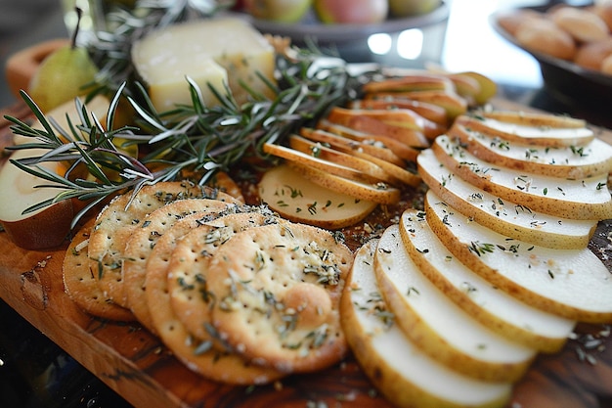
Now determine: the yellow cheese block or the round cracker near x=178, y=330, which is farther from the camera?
yellow cheese block
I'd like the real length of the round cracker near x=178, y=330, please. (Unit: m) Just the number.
0.062
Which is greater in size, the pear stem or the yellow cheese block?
yellow cheese block
